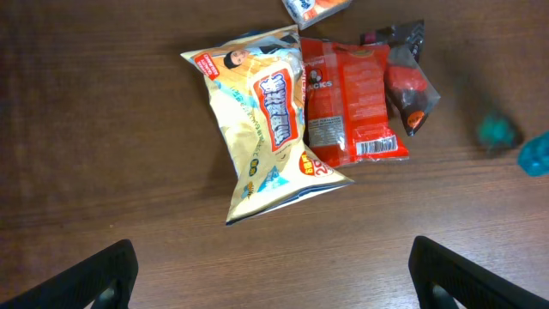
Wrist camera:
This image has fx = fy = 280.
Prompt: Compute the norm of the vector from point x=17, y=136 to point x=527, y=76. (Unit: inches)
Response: 25.3 in

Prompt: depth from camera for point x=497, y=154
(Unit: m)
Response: 0.365 m

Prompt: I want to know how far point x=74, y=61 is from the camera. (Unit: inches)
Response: 12.5 in

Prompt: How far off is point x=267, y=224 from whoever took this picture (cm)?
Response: 32.4 cm

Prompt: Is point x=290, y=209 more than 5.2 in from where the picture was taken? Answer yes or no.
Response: Yes

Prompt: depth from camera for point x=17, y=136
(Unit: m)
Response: 0.303 m

